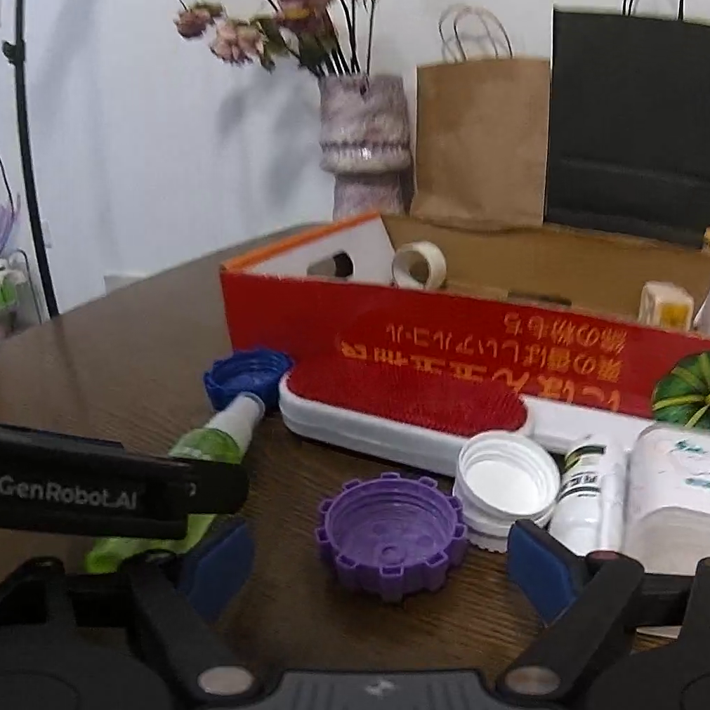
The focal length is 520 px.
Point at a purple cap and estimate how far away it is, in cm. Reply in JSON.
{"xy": [392, 530], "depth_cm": 18.9}
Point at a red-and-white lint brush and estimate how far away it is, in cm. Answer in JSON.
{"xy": [409, 407], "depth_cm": 24.7}
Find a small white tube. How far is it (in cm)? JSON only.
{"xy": [585, 488], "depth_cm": 18.7}
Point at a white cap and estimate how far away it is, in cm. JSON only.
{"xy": [508, 481], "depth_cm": 19.5}
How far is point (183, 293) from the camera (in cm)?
52.4
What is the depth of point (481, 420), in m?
0.23
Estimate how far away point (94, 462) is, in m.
0.11
